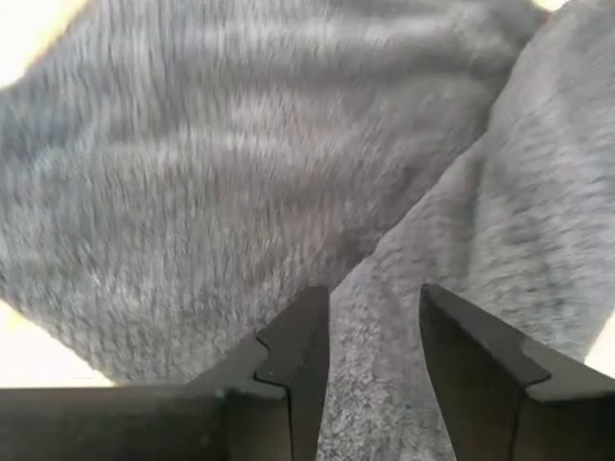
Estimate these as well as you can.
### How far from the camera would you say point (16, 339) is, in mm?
266mm

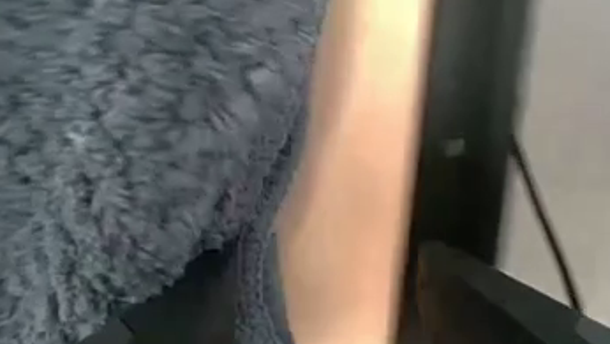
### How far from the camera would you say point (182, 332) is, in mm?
70mm

